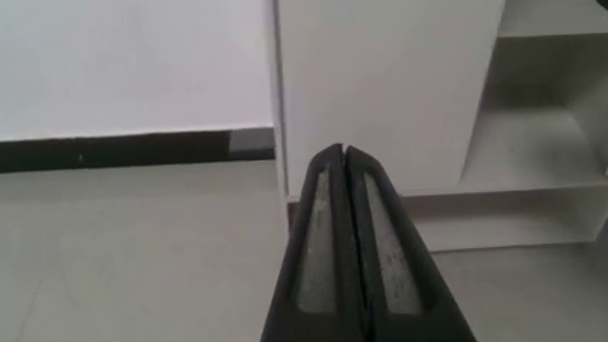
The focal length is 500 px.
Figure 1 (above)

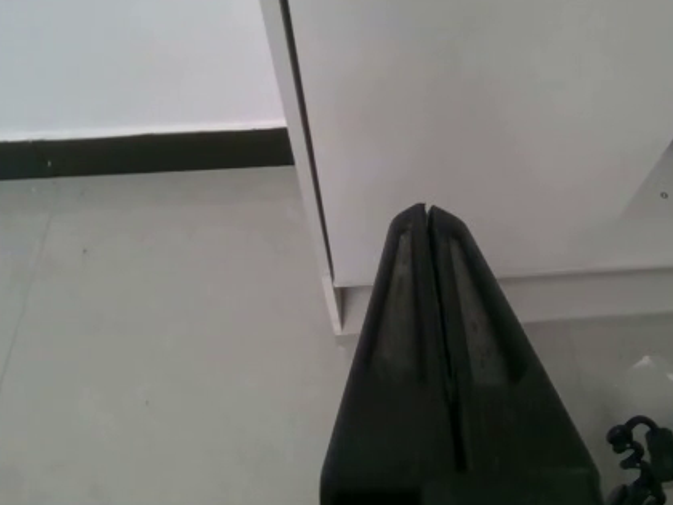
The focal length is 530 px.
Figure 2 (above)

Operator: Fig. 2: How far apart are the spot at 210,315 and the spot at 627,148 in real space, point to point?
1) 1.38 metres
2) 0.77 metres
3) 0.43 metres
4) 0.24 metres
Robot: 3
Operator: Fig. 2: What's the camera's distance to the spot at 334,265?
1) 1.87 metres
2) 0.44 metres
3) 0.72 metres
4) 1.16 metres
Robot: 2
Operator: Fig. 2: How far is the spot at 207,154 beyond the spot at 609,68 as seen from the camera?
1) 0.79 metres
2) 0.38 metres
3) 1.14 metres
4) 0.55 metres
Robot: 2
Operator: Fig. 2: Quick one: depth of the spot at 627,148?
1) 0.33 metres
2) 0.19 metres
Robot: 1
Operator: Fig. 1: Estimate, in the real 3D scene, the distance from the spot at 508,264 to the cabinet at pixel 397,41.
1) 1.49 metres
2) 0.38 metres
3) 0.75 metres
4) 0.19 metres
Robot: 2
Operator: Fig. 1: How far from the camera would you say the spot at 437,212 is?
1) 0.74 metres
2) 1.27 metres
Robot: 1
